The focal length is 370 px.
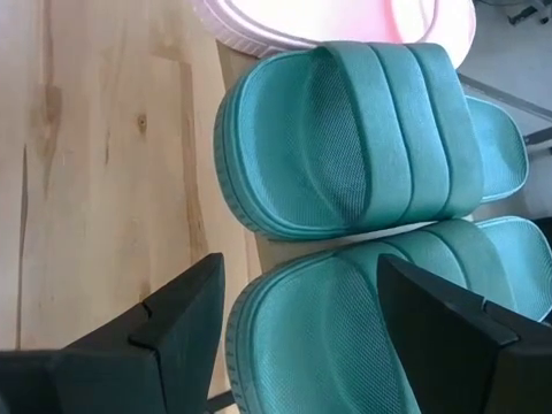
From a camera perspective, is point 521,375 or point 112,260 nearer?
point 521,375

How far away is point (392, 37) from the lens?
23.2cm

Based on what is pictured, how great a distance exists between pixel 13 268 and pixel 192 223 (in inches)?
5.20

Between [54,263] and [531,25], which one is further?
[531,25]

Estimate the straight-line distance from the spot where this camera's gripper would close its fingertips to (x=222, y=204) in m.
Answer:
0.24

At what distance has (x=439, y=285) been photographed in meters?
0.08

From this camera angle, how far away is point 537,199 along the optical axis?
2538 millimetres

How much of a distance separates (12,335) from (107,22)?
259 mm

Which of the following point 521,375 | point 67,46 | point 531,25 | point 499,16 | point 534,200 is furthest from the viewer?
point 531,25

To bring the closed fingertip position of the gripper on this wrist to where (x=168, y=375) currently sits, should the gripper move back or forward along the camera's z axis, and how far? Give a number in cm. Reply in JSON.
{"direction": "back", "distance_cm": 4.9}

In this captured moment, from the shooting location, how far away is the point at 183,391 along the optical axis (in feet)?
0.23

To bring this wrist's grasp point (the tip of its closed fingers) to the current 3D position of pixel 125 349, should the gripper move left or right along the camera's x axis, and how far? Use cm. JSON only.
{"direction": "left", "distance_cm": 3.3}

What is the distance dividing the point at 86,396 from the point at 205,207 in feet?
0.99

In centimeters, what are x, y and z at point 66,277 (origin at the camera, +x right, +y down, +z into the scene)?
(-15.0, 5.0, 26.6)

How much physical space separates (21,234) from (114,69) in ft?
0.50

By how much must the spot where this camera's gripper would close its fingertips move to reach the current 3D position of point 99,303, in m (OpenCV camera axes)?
(-0.140, 0.053, 0.165)

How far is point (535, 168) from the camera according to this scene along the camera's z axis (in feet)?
8.63

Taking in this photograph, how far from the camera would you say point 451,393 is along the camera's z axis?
7.3cm

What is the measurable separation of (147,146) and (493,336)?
304 mm

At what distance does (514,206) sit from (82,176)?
8.784 feet

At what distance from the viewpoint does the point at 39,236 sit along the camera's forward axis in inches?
10.32

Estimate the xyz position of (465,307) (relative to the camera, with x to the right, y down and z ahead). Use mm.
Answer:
(37, 20, 73)

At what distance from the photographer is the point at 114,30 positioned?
12.76 inches

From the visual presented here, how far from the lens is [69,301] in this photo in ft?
0.86

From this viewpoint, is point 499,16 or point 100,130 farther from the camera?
point 499,16

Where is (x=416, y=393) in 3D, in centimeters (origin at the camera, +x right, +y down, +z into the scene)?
(3.3, 4.3, 8.6)

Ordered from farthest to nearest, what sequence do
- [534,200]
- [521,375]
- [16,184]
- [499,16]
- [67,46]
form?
[499,16]
[534,200]
[67,46]
[16,184]
[521,375]
